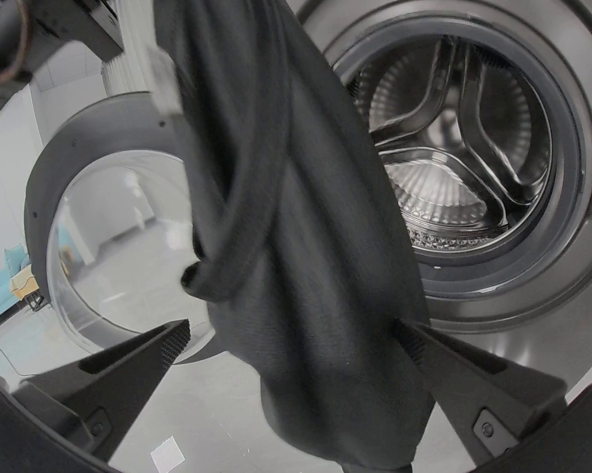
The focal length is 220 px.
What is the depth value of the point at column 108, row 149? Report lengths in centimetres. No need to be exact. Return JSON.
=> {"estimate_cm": 21}
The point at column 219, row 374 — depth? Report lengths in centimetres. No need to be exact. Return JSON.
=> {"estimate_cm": 59}
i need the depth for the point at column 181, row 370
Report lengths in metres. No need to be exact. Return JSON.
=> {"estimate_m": 0.63}
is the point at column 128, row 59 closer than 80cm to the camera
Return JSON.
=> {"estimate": false}
